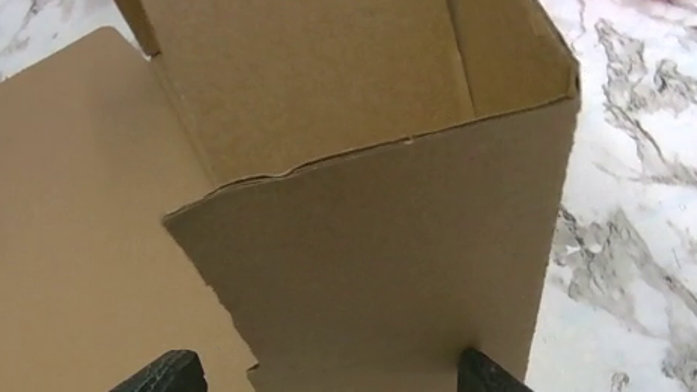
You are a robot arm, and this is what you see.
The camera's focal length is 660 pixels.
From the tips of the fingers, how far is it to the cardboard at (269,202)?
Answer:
Around 2.3 inches, I'd say.
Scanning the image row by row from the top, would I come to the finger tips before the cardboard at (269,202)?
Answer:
No.
